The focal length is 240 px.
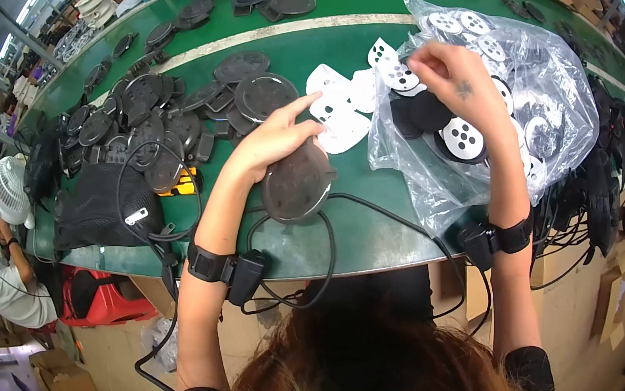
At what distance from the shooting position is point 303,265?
0.952ft

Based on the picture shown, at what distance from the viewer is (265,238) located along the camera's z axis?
11.86 inches

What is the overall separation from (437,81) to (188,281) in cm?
34.3

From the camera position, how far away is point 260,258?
267 millimetres

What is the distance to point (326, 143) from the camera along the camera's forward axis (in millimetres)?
308

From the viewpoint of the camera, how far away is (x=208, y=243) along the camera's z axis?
0.793 ft

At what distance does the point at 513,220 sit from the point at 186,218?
0.427 meters

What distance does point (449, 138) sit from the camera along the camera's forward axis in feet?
0.927

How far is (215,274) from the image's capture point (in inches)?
9.87

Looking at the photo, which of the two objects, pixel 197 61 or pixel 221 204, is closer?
pixel 221 204

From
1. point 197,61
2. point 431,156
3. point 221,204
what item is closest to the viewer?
point 221,204

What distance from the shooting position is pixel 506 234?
20.8cm

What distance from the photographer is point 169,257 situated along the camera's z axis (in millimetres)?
279

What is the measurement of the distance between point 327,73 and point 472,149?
0.751 feet

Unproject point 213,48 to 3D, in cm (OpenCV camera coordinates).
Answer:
(-18.9, -28.2, 37.7)

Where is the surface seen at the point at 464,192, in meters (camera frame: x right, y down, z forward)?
(0.203, -0.003, 0.281)

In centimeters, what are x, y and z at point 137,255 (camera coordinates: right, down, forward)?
(-28.7, 10.0, 31.6)

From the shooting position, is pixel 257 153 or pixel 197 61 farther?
pixel 197 61

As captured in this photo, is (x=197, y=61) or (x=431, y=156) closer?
(x=431, y=156)

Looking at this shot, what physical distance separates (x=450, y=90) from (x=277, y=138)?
0.590 feet

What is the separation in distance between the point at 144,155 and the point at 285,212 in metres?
0.241

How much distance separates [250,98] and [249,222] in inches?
6.52

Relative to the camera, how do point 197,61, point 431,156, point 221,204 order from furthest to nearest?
point 197,61, point 431,156, point 221,204
